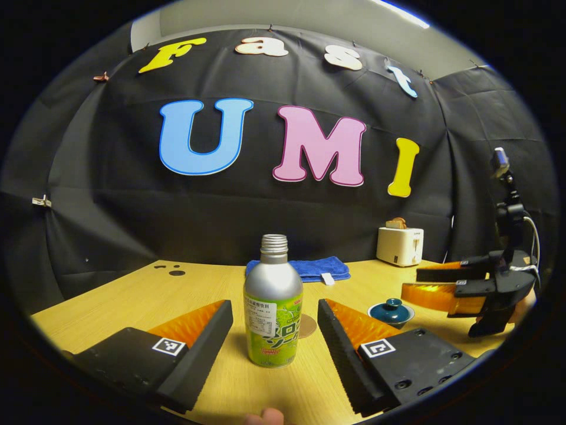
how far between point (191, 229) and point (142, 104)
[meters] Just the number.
0.600
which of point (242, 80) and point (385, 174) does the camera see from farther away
point (385, 174)
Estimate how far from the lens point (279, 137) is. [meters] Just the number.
0.587
